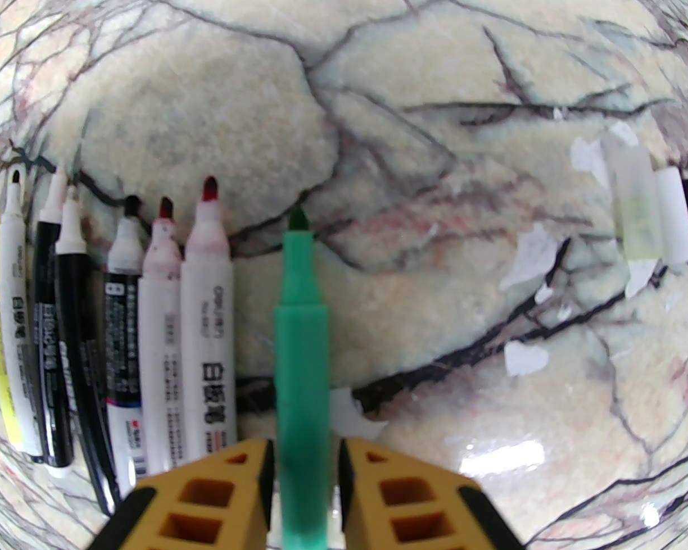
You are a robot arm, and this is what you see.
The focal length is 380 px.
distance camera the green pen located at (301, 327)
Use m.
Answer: The camera is 0.094m from the green pen located at (301, 327).
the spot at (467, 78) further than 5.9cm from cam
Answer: yes
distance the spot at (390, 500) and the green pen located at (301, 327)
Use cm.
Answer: Looks like 4.9cm.
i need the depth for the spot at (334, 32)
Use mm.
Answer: 106mm or so.
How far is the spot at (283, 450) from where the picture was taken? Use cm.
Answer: I'd estimate 9.4cm.
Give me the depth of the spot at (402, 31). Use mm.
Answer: The depth is 104mm.
